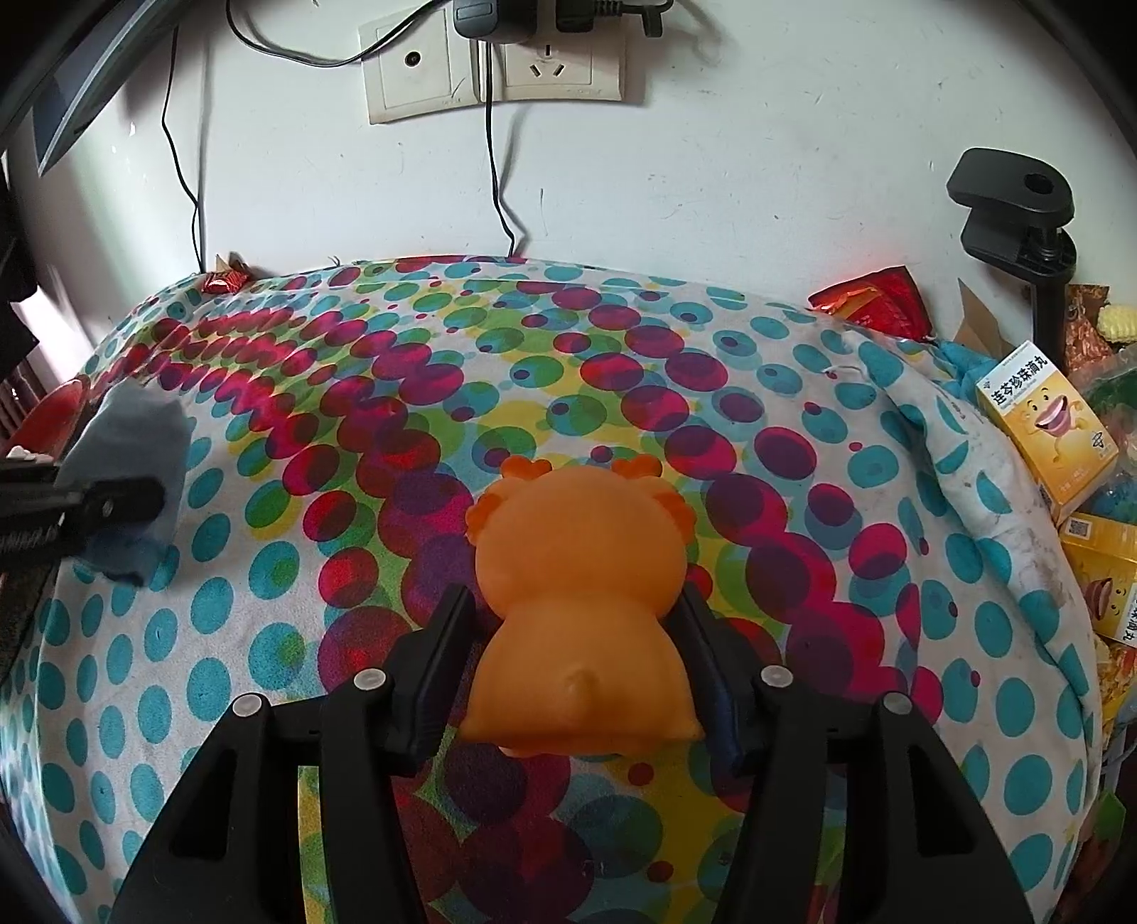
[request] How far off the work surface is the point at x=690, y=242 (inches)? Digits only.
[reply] 1.0
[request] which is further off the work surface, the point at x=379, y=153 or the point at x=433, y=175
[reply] point at x=379, y=153
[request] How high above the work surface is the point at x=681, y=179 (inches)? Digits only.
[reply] 2.6
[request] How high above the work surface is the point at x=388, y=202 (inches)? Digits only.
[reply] 2.0
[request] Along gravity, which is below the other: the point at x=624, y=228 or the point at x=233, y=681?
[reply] point at x=233, y=681
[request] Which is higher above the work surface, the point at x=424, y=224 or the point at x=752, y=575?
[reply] point at x=424, y=224
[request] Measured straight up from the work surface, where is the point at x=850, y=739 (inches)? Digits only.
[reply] 1.8
